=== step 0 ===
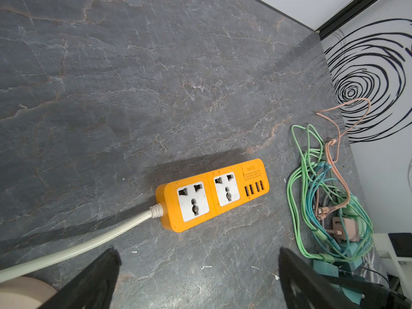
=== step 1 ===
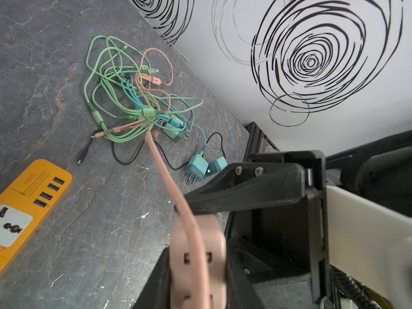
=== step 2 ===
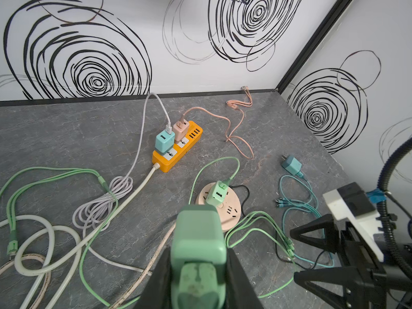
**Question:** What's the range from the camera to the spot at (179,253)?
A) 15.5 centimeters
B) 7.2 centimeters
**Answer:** B) 7.2 centimeters

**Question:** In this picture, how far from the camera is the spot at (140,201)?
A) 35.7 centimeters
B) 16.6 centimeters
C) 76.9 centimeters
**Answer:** A) 35.7 centimeters

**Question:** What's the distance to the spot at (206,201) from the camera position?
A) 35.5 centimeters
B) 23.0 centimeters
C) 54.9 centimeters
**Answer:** A) 35.5 centimeters

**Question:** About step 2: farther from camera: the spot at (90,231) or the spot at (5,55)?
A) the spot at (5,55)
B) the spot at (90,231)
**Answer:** A) the spot at (5,55)

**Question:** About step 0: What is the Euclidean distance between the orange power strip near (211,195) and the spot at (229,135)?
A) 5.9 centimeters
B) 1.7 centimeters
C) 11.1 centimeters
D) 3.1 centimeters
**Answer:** C) 11.1 centimeters

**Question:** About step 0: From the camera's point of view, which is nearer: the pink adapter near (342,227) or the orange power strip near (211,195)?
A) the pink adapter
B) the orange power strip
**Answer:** B) the orange power strip

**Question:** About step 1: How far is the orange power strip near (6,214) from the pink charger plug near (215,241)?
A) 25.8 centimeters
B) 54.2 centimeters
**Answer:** A) 25.8 centimeters

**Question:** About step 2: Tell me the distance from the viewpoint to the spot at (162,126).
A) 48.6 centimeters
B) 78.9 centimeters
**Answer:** A) 48.6 centimeters

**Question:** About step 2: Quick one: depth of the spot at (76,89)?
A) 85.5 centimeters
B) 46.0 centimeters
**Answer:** B) 46.0 centimeters

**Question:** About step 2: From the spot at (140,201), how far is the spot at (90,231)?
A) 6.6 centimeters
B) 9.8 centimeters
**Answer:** B) 9.8 centimeters

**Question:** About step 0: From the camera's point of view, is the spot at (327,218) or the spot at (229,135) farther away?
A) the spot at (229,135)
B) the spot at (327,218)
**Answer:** B) the spot at (327,218)

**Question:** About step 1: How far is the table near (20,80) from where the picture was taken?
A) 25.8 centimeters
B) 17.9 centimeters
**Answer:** A) 25.8 centimeters

